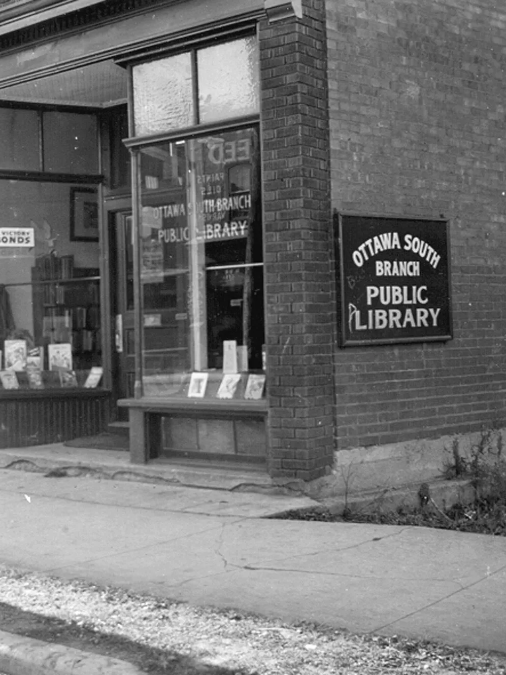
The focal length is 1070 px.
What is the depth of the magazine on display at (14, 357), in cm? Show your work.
Endpoints: (15, 339), (15, 372)
Physical size ≈ 36.1 cm
Apparent size = 372 − 339 = 33 px
Depth = focal length × physical size ÷ apparent size = 1070 × 36.1 ÷ 33 = 1170.5 cm
